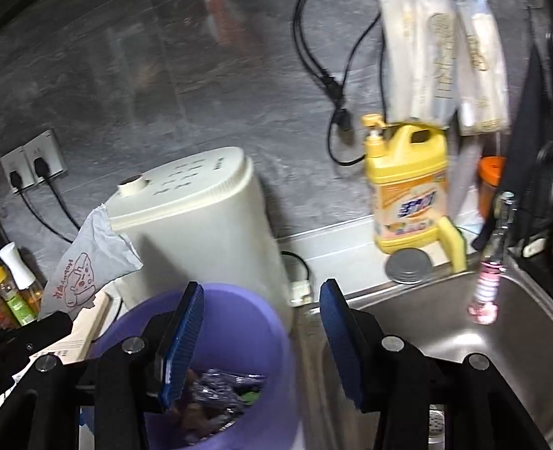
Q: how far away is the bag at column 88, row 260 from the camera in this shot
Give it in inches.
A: Approx. 7.5in.
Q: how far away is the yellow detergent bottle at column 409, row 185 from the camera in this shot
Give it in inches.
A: Approx. 17.8in.
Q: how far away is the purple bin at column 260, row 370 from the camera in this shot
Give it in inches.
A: Approx. 12.1in.
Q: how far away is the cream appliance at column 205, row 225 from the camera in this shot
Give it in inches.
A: Approx. 11.9in.
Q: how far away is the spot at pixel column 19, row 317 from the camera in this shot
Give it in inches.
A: Approx. 19.9in.
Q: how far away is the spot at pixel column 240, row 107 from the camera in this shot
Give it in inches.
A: Approx. 18.2in.
